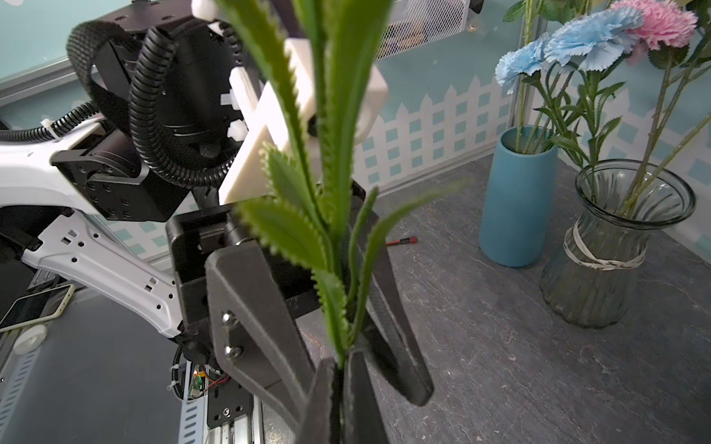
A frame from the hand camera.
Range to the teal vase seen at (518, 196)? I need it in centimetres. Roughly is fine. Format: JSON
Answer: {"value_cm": 47}
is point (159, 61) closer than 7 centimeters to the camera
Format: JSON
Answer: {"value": false}
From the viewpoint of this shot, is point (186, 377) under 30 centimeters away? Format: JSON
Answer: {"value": false}
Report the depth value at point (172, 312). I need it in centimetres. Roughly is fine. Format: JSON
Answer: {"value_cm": 40}
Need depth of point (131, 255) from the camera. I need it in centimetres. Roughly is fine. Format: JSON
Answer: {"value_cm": 38}
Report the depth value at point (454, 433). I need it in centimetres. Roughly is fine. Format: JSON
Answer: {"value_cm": 43}
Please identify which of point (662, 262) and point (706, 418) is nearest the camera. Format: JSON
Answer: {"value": "point (706, 418)"}
